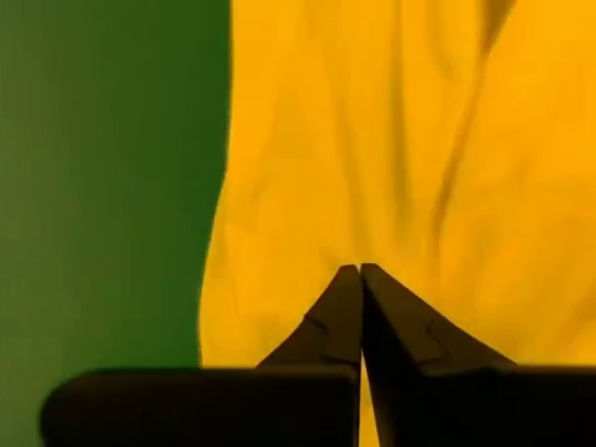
the depth at the surface at (448, 98)? Give it in centimetres. Return JSON.
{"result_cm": 13.4}

What's the camera depth reading for the surface at (19, 82)? Give it in centimetres. Return JSON.
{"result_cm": 14.5}

I'd like the distance from the camera to the surface at (241, 122). Give it in centimetres. Return JSON.
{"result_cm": 14.2}

Give the depth of the surface at (515, 293) relative to the camera. Give it in centimetres. Return JSON.
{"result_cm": 13.9}

Give me the depth of the surface at (63, 111). Give it in centimetres. Return JSON.
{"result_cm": 14.5}

How far from the camera would you say the surface at (212, 190) is? Give it in centimetres. Return JSON.
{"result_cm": 14.8}

